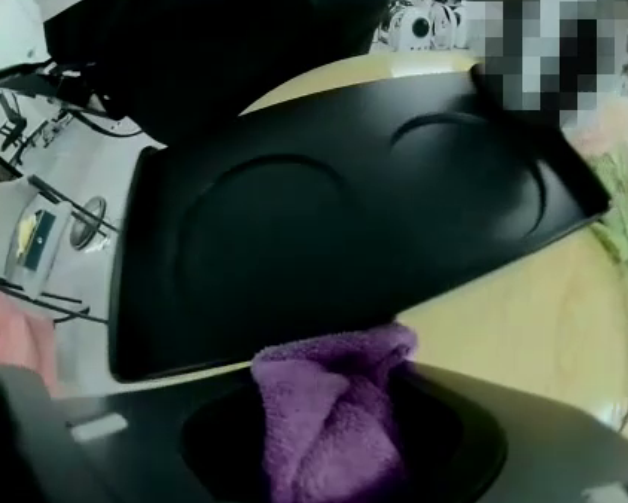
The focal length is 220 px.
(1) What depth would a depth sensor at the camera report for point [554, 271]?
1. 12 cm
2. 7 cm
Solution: 1
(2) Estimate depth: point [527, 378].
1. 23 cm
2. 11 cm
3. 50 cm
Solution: 2
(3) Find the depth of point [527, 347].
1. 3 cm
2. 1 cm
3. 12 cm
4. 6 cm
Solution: 3
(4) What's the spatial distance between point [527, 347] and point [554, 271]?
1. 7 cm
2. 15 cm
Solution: 1
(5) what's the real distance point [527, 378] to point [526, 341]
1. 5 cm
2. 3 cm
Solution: 2
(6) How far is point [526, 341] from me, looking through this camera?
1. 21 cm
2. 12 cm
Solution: 2
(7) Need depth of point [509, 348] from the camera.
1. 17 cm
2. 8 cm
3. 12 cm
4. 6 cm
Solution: 3
